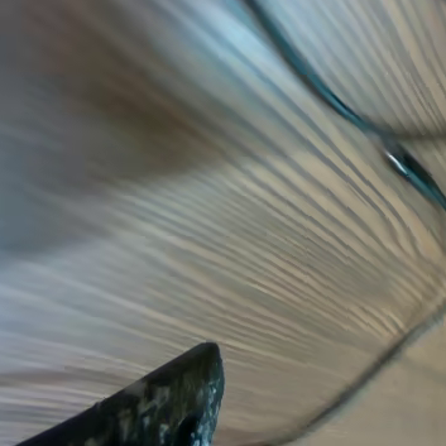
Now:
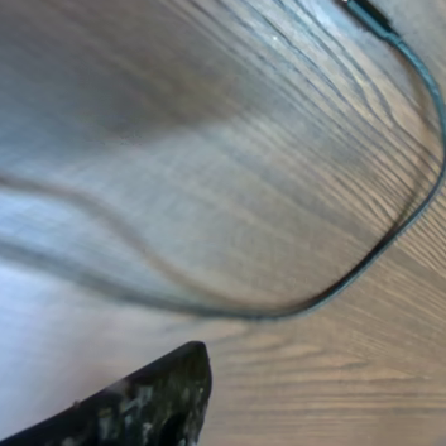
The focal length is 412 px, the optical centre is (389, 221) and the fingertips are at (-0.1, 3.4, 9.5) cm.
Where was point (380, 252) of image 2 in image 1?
[389, 360]
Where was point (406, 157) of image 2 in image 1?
[423, 279]
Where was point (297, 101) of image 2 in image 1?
[338, 251]
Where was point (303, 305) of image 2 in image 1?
[313, 419]
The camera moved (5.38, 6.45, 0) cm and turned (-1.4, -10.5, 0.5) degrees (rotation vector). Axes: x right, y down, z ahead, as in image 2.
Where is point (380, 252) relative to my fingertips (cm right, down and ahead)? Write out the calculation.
Same point in image 1: (389, 360)
Lens distortion: small
Without the rotation = (389, 360) rotated by (1.4, 10.5, -0.5) degrees = (466, 351)
Disparity in y = 351 − 252 = 99 px
Pixels from centre = 351 − 221 = 130 px
Depth = (focal length × move down − pixels from centre × move ahead) ÷ disparity = (412 × 6.45 − 130 × 0) ÷ 99 = (2657.4 − 0) ÷ 99 = 2657.4 ÷ 99 = 26.8 cm
Right of the camera = (x − centre x) × depth ÷ focal length = (380 − 389) × 26.8 ÷ 412 = -0.6 cm
Down from the camera = (y − centre y) × depth ÷ focal length = (252 − 221) × 26.8 ÷ 412 = 2.0 cm
From the fingertips = (right, down, depth) − fingertips = (-0.6, 2.0, 26.8) − (-0.1, 3.4, 9.5) = (-0.5, -1.4, 17.3) cm
Would closing now pinch that exact spot? no
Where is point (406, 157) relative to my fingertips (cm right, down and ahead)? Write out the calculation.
Same point in image 1: (423, 279)
Lens distortion: small
Without the rotation = (423, 279) rotated by (1.4, 10.5, -0.5) degrees = (501, 270)
Disparity in y = 270 − 157 = 113 px
Pixels from centre = 270 − 221 = 49 px
Depth = (focal length × move down − pixels from centre × move ahead) ÷ disparity = (412 × 6.45 − 49 × 0) ÷ 113 = (2657.4 − 0) ÷ 113 = 2657.4 ÷ 113 = 23.5 cm
Right of the camera = (x − centre x) × depth ÷ focal length = (406 − 389) × 23.5 ÷ 412 = 1.0 cm
Down from the camera = (y − centre y) × depth ÷ focal length = (157 − 221) × 23.5 ÷ 412 = -3.7 cm
From the fingertips = (right, down, depth) − fingertips = (1.0, -3.7, 23.5) − (-0.1, 3.4, 9.5) = (1.1, -7.1, 14.0) cm
Would closing now pinch that exact spot? no
